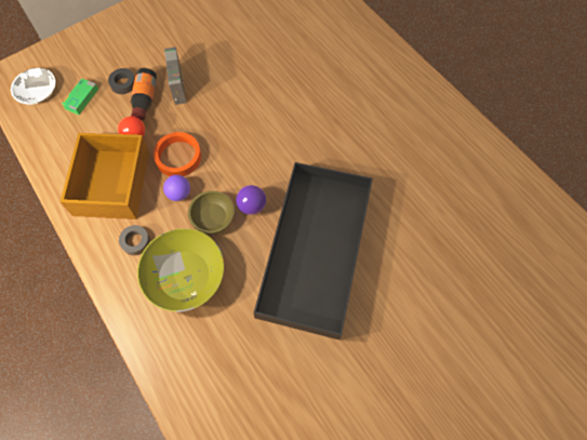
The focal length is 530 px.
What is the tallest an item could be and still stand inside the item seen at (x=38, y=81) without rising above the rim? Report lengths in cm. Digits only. 2.1
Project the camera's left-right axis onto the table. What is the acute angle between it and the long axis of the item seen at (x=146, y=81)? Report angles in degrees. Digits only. 88
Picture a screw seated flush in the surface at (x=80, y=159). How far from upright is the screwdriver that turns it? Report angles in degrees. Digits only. 89
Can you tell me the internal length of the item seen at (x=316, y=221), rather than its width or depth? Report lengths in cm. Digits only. 29.8
